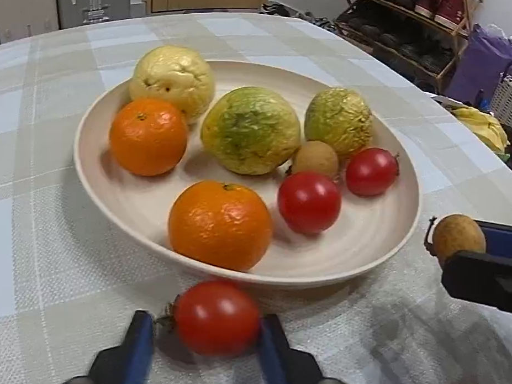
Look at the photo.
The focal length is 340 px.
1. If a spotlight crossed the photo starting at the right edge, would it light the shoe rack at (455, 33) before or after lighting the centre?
before
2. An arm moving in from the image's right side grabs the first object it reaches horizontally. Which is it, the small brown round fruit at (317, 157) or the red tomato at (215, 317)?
the small brown round fruit
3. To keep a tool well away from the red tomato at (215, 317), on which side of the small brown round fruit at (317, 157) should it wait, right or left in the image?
right
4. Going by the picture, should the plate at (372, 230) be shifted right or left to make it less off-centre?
left
